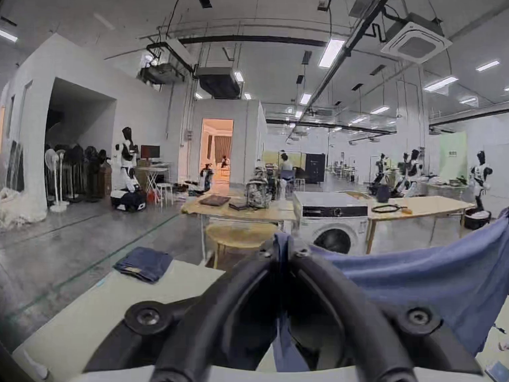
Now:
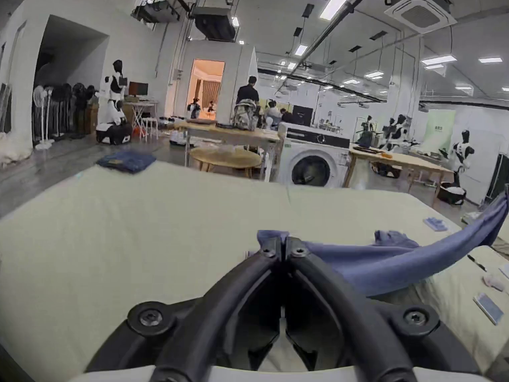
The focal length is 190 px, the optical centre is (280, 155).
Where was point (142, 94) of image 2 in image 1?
[155, 157]
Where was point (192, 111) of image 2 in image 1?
[205, 177]
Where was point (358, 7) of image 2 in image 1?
[354, 49]
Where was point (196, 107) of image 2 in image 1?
[209, 172]
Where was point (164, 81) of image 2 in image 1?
[175, 143]
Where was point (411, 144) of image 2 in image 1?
[428, 177]
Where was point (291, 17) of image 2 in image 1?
[291, 67]
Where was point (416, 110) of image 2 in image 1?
[427, 137]
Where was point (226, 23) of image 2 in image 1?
[229, 81]
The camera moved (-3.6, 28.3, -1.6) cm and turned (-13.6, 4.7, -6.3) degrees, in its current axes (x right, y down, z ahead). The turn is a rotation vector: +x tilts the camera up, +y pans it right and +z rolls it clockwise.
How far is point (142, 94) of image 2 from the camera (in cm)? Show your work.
Match in image 1: (155, 157)
Lens distortion: too large to triangulate
Depth ≈ 429.4 cm
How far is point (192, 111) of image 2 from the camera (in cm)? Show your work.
Match in image 1: (205, 177)
Lens distortion: too large to triangulate
Depth ≈ 328.7 cm
